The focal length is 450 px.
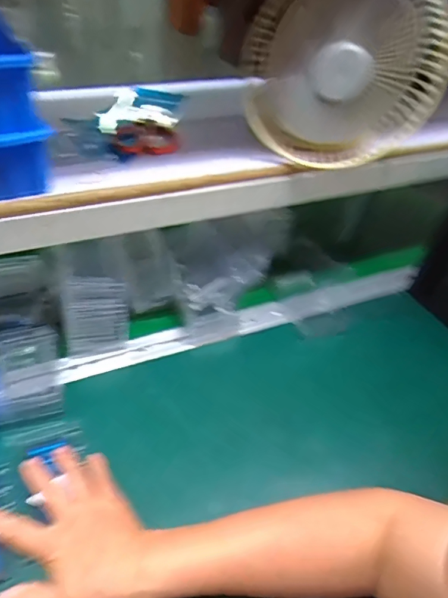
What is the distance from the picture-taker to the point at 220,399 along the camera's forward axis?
21.56 inches

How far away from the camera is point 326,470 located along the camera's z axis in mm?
522

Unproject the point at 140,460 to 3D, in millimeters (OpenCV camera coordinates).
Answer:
(-91, 175, 478)

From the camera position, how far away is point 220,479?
482mm

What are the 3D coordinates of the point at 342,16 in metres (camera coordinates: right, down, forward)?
(0.117, -0.279, 0.450)

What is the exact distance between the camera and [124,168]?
1.600ft

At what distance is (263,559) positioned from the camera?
0.366 meters

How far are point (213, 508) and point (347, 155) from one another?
42.1cm

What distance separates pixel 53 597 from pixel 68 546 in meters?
0.037

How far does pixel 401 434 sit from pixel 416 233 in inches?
18.85

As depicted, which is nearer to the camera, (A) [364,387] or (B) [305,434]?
(B) [305,434]

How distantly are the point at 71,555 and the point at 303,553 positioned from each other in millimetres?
193

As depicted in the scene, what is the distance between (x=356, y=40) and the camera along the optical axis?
456 mm

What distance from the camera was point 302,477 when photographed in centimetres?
50.7

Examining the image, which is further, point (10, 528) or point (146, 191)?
point (146, 191)

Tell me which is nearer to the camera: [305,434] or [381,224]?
[305,434]

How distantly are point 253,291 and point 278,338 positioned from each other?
3.51 inches

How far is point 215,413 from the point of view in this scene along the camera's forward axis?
53.5cm

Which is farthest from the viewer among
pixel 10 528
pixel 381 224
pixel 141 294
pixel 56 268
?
pixel 381 224

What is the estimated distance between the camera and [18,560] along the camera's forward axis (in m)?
0.385

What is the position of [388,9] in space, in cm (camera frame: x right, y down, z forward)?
(16.8, -29.8, 47.2)

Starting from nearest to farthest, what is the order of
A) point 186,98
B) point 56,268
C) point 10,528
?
1. point 10,528
2. point 56,268
3. point 186,98

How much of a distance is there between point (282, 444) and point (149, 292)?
0.258 metres
